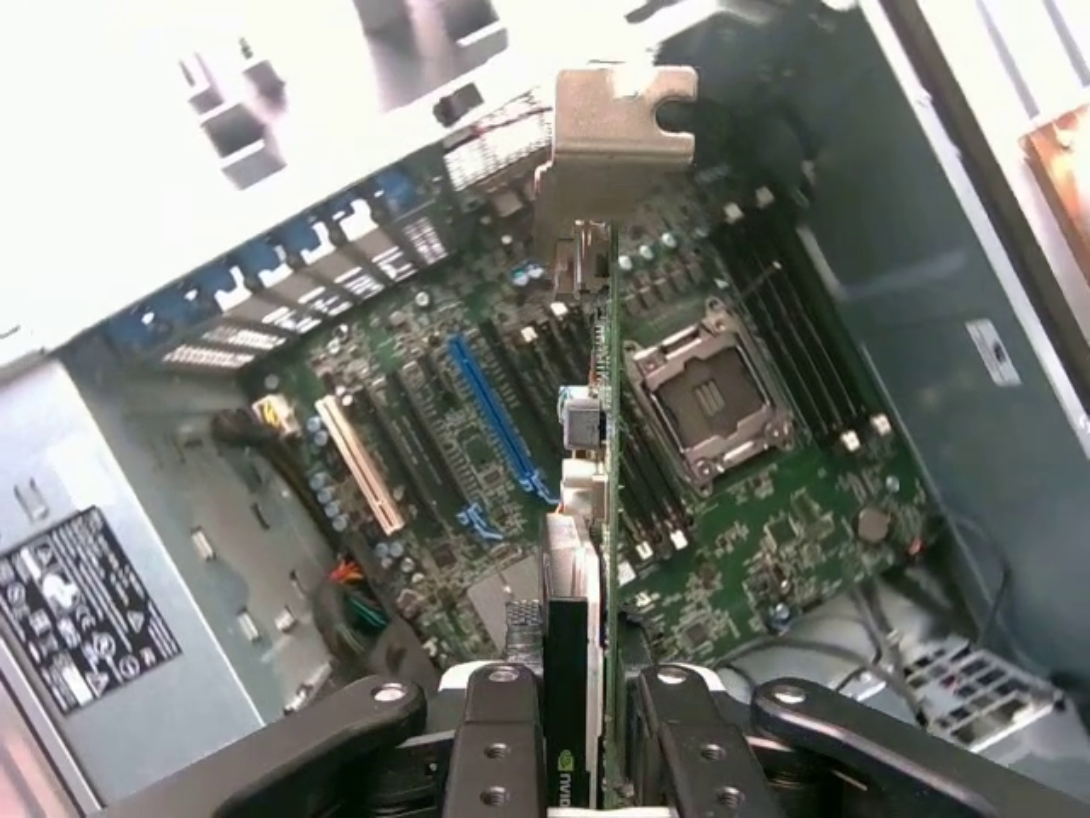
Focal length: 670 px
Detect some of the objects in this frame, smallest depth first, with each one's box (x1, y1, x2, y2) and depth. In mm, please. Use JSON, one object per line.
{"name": "metal computer case", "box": [0, 2, 1090, 808], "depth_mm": 306}
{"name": "green motherboard", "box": [249, 181, 928, 666], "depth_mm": 398}

